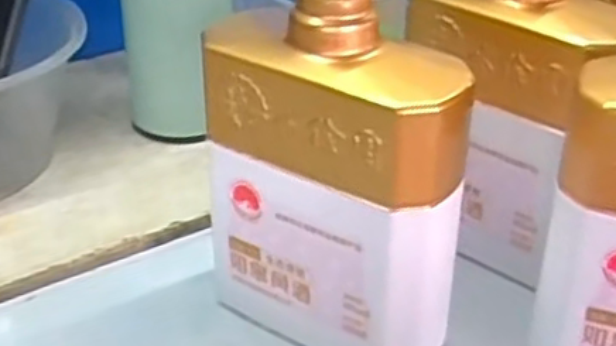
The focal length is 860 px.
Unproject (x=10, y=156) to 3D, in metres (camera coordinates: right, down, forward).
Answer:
(-0.154, -0.009, 0.459)

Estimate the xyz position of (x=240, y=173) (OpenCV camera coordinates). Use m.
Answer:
(-0.028, 0.000, 0.360)

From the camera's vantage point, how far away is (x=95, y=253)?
17.05 inches

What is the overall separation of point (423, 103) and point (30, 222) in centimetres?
23.6

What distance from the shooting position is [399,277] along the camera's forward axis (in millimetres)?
337

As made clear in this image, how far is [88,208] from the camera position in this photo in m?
0.456

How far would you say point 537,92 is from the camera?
0.375m

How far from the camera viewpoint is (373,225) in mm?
328

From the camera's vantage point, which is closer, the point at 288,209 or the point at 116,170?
the point at 288,209

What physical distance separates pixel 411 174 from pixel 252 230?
8.8 cm

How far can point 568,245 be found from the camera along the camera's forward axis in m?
0.339

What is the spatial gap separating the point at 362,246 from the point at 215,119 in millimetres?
80

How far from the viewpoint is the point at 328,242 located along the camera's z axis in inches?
13.65

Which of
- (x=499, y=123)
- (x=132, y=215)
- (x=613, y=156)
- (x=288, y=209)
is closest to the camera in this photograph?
(x=613, y=156)

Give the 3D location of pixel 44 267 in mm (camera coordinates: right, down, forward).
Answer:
(-125, 45, 419)

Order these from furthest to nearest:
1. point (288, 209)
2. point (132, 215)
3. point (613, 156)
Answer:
point (132, 215) → point (288, 209) → point (613, 156)

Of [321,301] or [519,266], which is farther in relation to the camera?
[519,266]

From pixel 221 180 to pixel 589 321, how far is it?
164 mm

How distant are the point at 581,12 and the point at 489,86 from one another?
0.052m

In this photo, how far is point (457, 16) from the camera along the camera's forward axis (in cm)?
38.9

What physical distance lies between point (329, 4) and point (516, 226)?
0.519ft

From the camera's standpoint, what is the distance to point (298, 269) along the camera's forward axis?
36.5 centimetres
